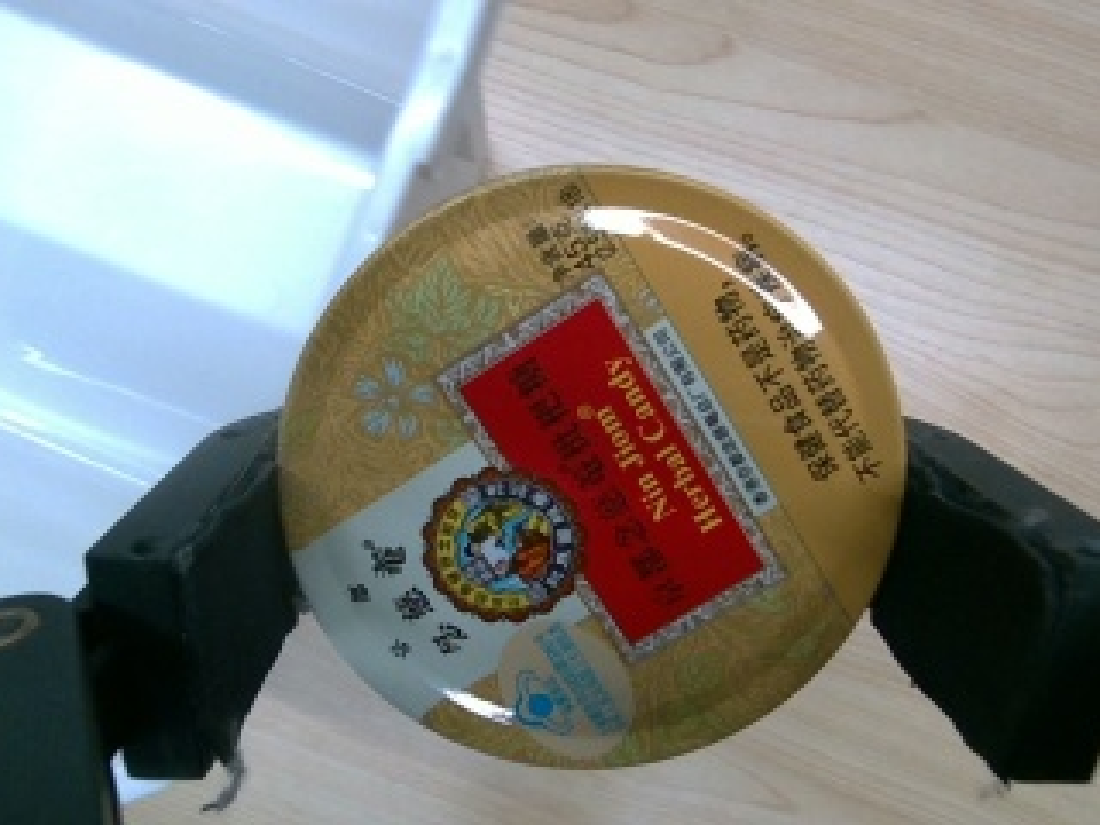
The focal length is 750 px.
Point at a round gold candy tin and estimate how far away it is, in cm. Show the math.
Position in the image: (592, 445)
Opposite edges: (283, 467), (902, 467)
Apparent size = 902 − 283 = 619 px
Actual size ≈ 6.4 cm
Depth = focal length × actual size / apparent size = 750 × 6.4 / 619 = 7.8 cm
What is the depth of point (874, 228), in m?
0.24
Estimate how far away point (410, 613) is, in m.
0.08
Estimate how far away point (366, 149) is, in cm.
24.3
